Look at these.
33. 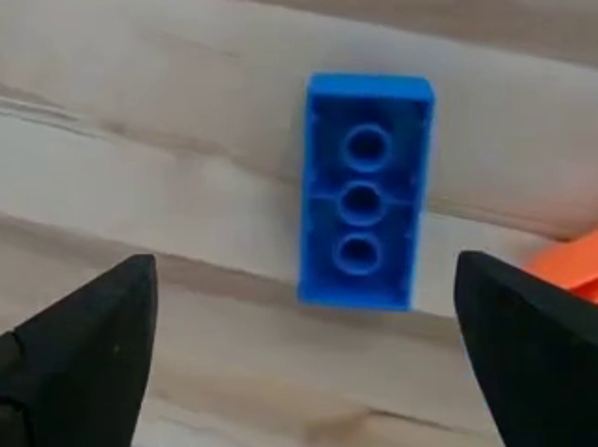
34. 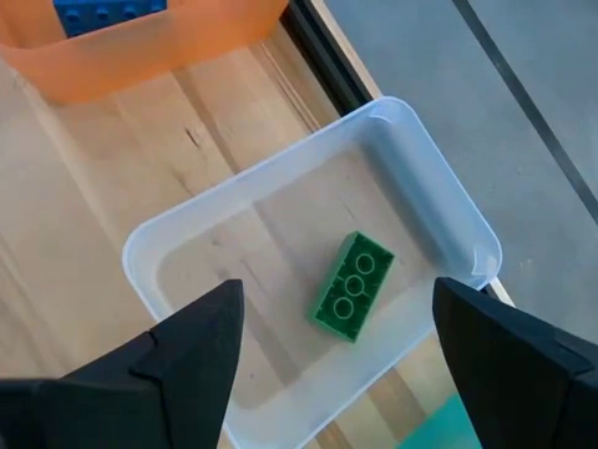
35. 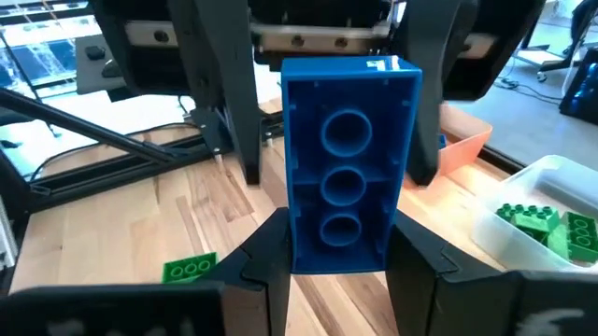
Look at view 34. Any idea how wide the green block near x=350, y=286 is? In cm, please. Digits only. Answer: 3.5
